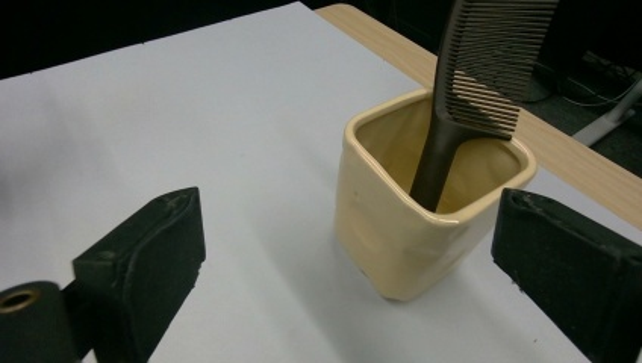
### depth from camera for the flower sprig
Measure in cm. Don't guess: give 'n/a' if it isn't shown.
n/a

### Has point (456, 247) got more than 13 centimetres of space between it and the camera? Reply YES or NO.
YES

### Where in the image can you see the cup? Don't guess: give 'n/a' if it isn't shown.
(394, 233)

